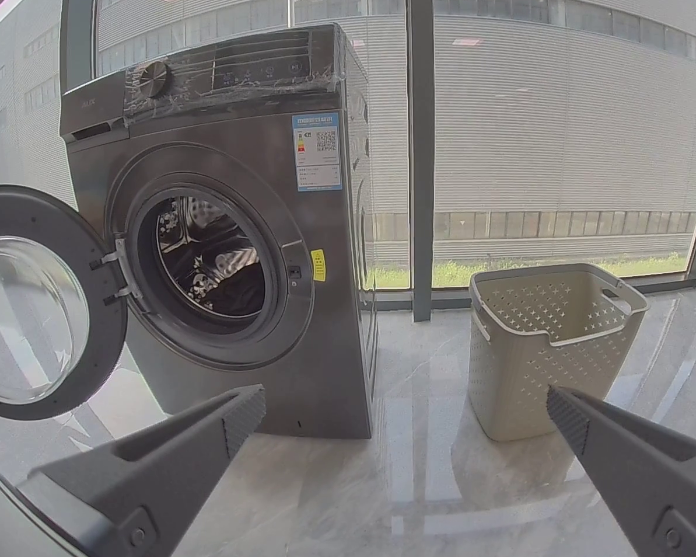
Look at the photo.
Comparing the surface at (620,248) with the surface at (455,508), the nearer to the camera is the surface at (455,508).
In this photo, of the surface at (219,154) and the surface at (386,136), the more distant one is the surface at (386,136).
Of the surface at (367,337) and the surface at (404,307), the camera is closer to the surface at (367,337).
From the lens, the surface at (562,41) is about 25.6 in away.
The Euclidean distance from the surface at (620,248) to the surface at (455,508) measures 46.9 in.
